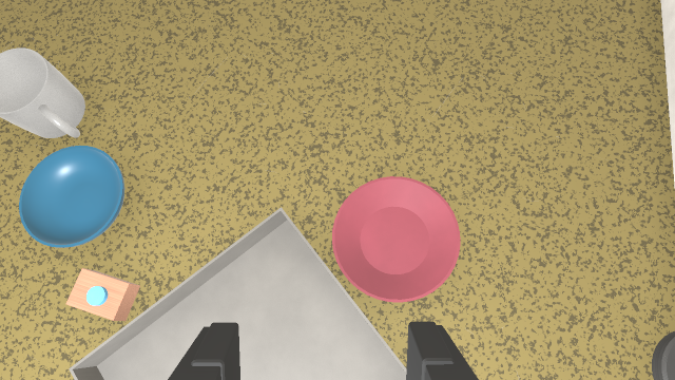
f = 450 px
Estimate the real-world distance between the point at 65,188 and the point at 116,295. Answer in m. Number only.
0.168
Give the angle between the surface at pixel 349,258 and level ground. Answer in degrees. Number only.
34
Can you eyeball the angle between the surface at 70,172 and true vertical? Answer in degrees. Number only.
56
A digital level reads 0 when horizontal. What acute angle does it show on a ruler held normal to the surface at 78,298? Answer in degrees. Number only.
90
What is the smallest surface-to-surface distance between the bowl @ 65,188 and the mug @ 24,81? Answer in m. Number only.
0.011
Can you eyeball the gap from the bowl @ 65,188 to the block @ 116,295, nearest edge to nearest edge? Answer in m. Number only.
0.027
